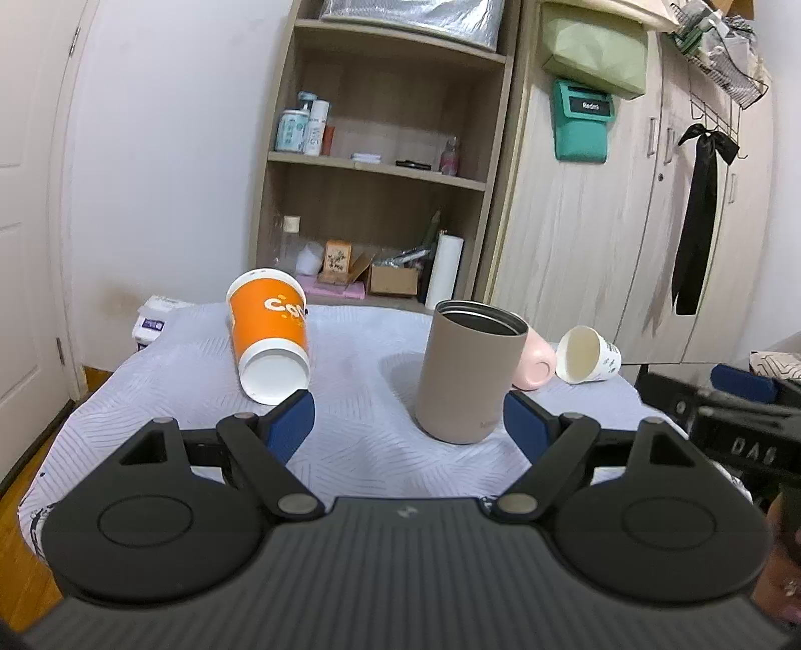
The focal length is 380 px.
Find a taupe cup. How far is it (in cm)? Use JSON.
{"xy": [476, 341], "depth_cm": 26.2}
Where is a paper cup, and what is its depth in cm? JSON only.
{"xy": [585, 357], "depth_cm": 42.9}
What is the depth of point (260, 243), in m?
0.754
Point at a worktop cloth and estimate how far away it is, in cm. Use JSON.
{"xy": [365, 445], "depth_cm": 27.4}
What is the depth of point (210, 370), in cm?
32.1
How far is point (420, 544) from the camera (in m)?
0.050
